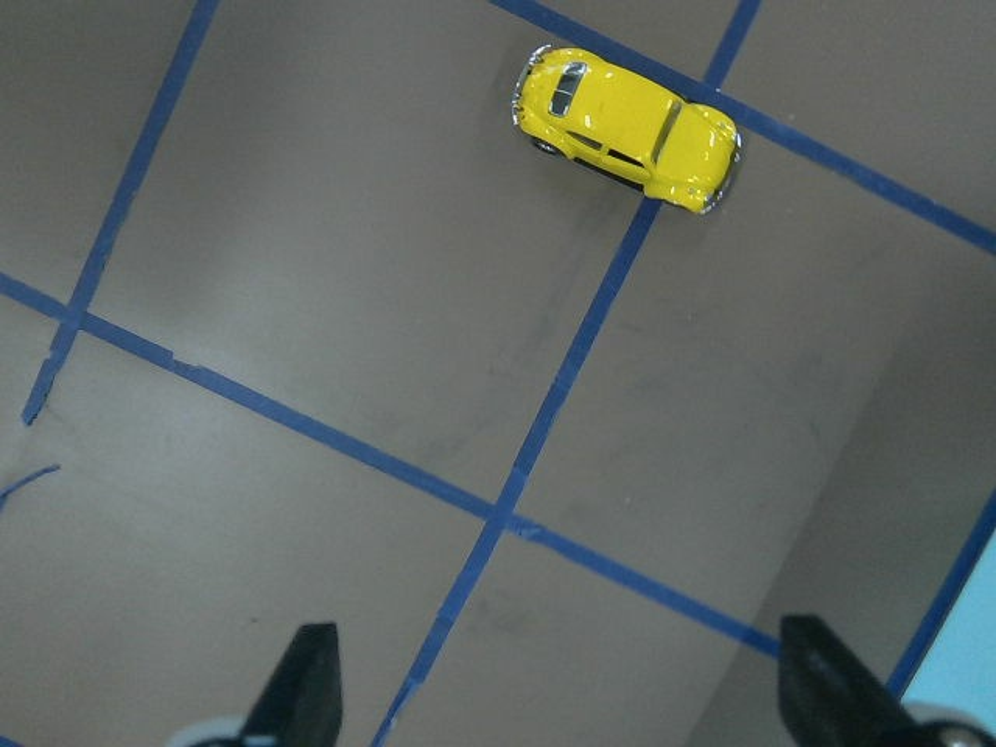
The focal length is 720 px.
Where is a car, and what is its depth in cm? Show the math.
Location: (585, 109)
Edge pixels: (519, 80), (731, 173)
Size in pixels = sqrt((731 - 519)**2 + (173 - 80)**2) = 232 px
Physical size ~ 11.3 cm
Distance = focal length * physical size / size in pixels = 720 * 11.3 / 232 = 35.1 cm
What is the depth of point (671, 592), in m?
0.393
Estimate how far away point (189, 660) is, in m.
0.399
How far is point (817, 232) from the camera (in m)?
0.371
